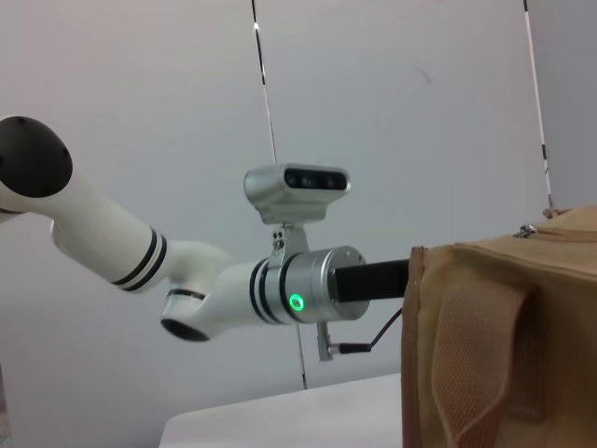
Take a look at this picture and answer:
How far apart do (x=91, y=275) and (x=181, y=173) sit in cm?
18.1

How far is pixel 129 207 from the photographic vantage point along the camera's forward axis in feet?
2.528

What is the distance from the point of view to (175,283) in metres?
0.537

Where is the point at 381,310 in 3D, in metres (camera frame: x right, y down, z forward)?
(0.110, 0.123, 0.818)

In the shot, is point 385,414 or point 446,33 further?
point 446,33

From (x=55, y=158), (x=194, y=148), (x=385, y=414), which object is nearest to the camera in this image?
(x=55, y=158)

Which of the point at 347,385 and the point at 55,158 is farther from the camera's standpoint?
the point at 347,385

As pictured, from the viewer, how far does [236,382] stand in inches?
31.03

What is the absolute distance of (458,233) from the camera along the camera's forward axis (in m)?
0.825

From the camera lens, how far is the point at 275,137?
790mm

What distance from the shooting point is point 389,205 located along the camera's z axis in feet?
2.666

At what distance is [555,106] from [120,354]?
69.0 centimetres

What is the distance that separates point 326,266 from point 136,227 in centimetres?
17.9

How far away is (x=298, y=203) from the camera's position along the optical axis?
1.586ft

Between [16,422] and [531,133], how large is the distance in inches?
32.22

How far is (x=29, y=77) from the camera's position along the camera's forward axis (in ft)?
2.454

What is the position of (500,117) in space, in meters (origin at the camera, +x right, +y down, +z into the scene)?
(0.284, -0.157, 0.825)

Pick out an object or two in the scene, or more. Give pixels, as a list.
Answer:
- bag [504,344]
